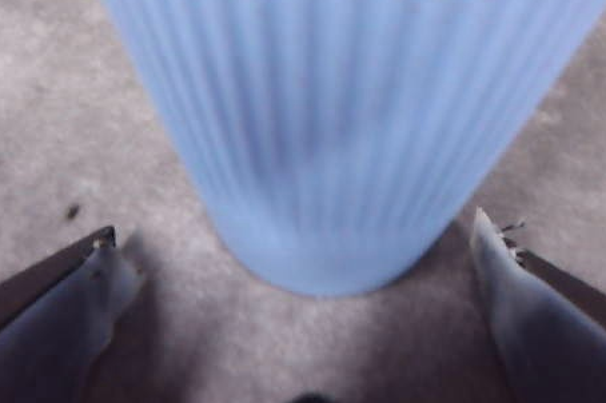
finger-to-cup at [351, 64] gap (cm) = 8.3
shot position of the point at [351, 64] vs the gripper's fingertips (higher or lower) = higher
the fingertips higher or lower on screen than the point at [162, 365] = higher
